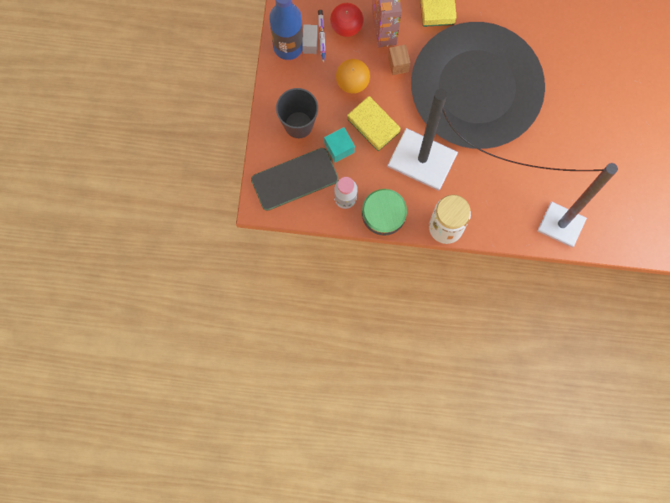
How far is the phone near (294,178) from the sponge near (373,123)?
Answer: About 0.19m.
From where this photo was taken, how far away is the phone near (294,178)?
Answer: About 2.14m.
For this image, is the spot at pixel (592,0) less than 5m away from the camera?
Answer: Yes.
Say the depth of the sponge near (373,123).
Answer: About 2.15m.
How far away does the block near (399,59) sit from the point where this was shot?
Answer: About 2.15m.
